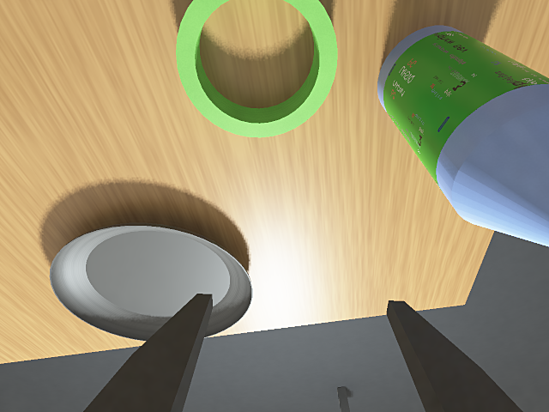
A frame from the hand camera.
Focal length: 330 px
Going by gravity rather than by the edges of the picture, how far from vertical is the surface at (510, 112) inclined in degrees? 0°
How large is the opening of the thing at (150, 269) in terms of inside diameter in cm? 20 cm
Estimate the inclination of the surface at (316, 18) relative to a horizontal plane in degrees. 0°
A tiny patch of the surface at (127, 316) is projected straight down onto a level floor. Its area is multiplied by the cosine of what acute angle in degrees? 26°
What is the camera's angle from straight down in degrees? 41°
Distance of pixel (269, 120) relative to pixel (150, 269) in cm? 22 cm
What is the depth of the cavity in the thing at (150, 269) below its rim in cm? 2 cm
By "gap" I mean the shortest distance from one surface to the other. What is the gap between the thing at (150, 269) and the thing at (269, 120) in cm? 11 cm
